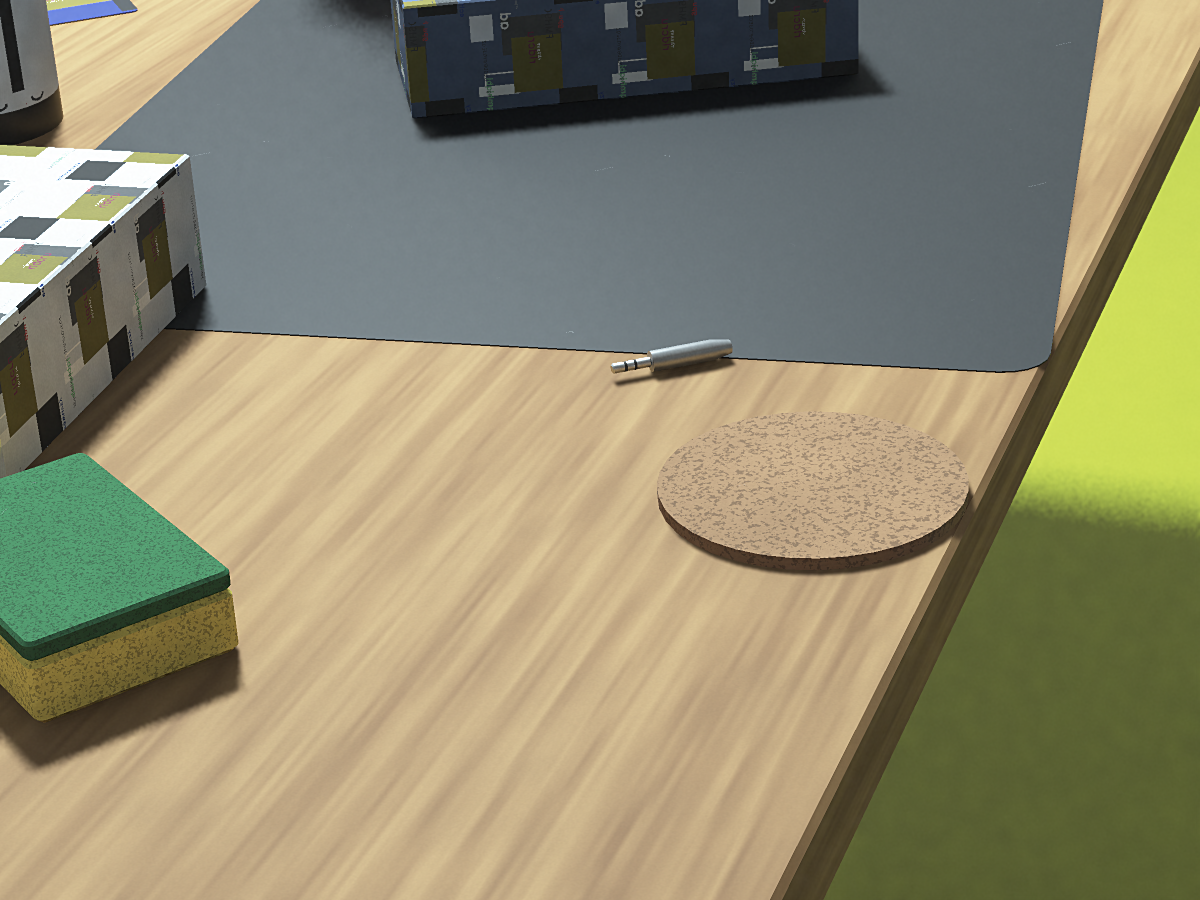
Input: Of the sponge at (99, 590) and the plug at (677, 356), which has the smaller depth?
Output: The sponge
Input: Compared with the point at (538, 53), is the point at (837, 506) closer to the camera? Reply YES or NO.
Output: YES
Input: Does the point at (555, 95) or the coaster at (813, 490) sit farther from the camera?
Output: The point at (555, 95)
